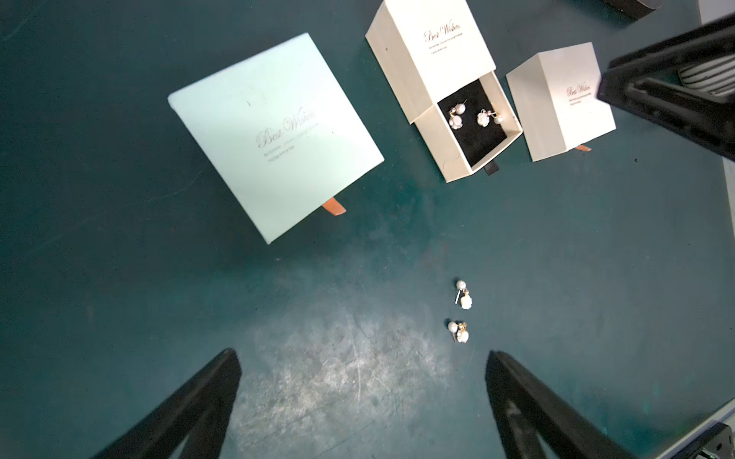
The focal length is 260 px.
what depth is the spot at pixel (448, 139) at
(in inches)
The z-distance from the camera to the spot at pixel (448, 139) is 8.0 in.

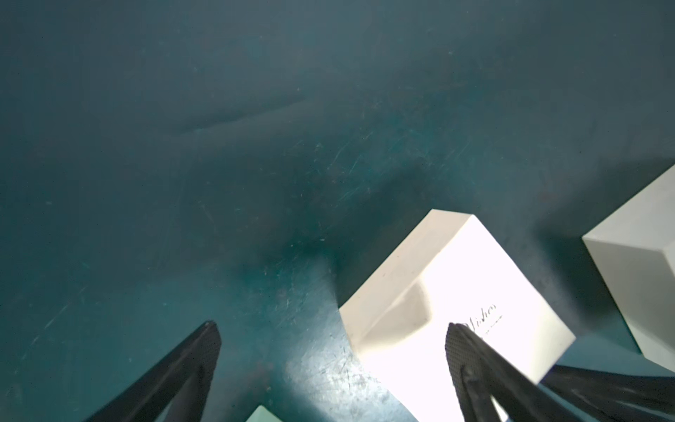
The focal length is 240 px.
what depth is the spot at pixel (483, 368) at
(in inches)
The z-distance from the camera to the spot at pixel (483, 368) is 2.9 in.

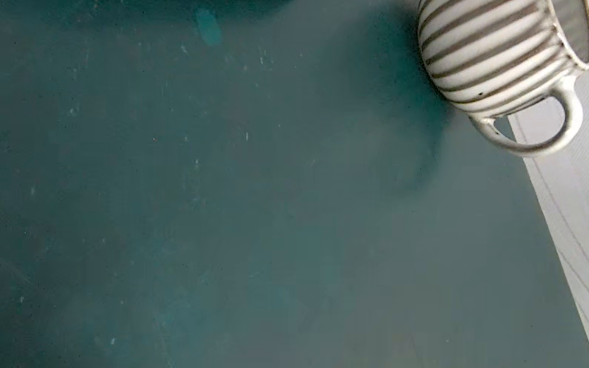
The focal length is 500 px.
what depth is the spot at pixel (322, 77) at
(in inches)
The z-distance from the camera to the spot at pixel (322, 77) is 10.2 in.

